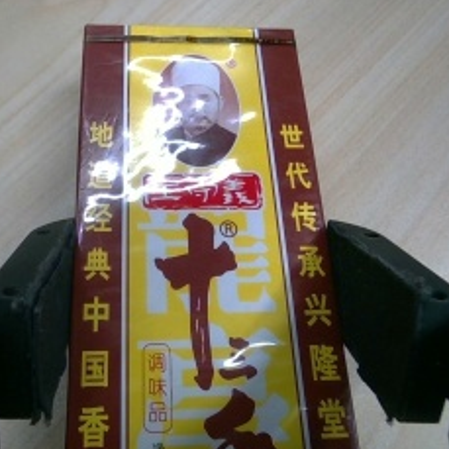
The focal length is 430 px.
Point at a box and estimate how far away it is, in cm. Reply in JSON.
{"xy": [208, 369], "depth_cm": 7.6}
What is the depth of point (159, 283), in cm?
8.1
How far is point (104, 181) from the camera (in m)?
0.088
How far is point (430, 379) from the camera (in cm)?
6.8
